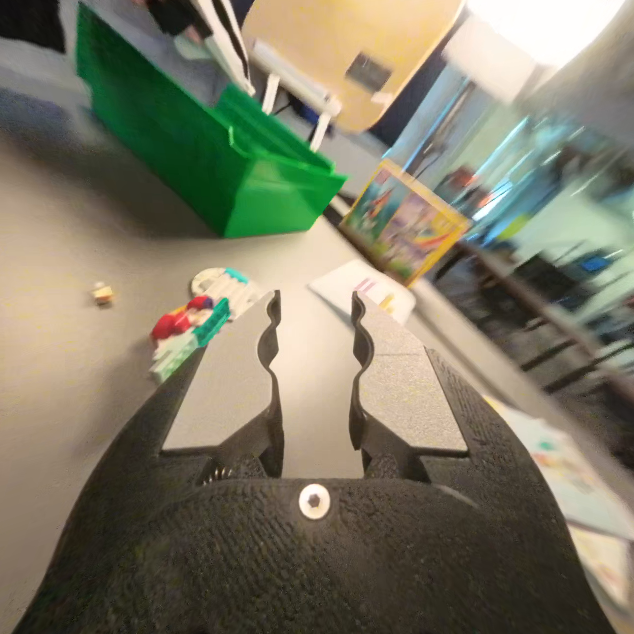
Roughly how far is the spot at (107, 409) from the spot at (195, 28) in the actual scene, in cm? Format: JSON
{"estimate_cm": 35.5}
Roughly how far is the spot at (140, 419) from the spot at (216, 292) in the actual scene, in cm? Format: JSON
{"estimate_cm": 16.7}
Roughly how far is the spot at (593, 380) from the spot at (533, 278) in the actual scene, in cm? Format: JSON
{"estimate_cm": 101.5}
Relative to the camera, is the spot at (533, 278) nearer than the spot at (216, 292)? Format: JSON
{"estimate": false}
